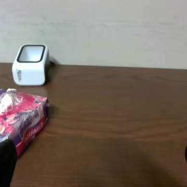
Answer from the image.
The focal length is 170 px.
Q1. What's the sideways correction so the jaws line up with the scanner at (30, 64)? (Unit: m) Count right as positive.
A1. -0.184

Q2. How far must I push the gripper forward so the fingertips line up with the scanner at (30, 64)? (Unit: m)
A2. 0.371

